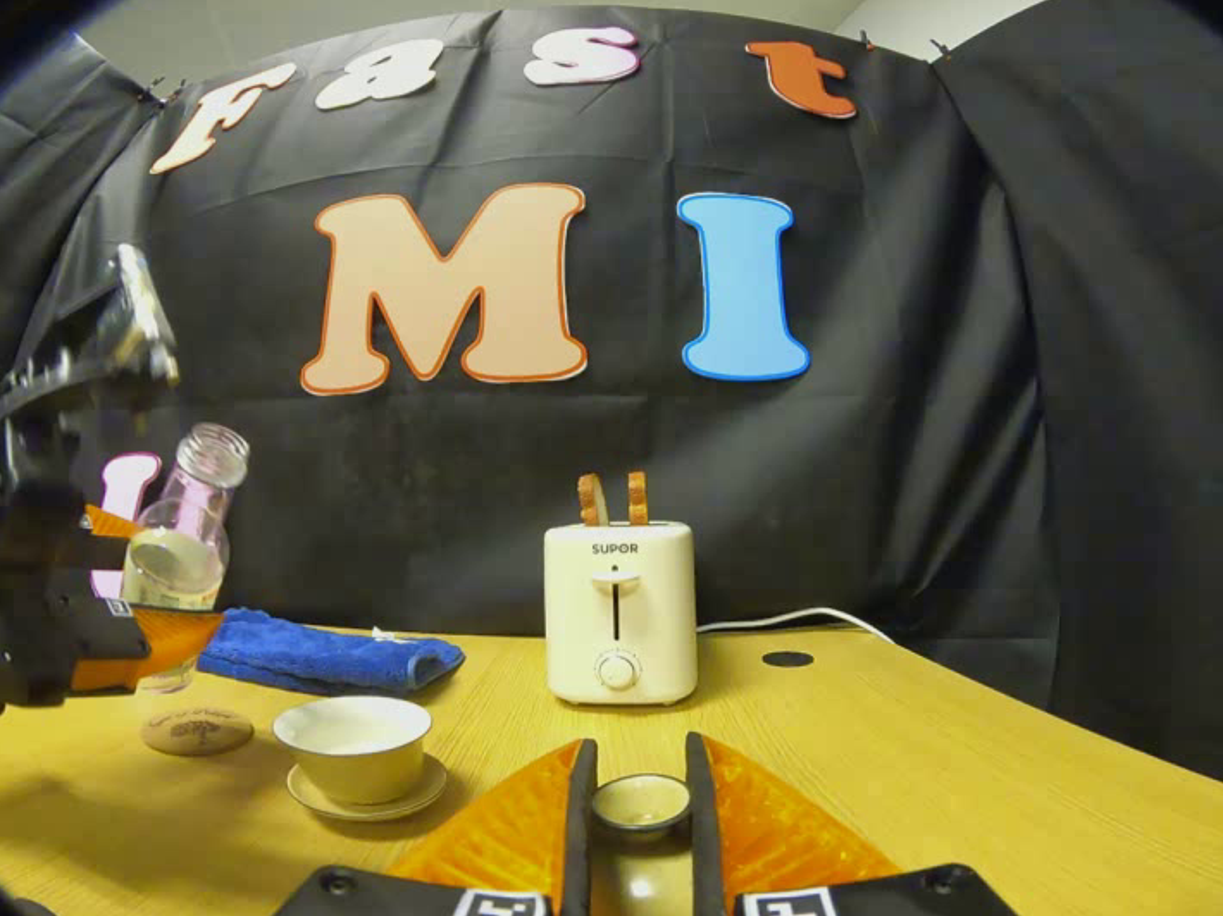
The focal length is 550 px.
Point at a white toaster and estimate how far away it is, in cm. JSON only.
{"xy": [614, 567], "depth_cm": 43.8}
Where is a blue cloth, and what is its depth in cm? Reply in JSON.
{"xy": [276, 653], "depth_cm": 42.7}
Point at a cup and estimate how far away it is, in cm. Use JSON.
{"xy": [352, 736], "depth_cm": 25.5}
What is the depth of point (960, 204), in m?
0.675
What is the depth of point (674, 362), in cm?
68.7
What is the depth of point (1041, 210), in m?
0.584
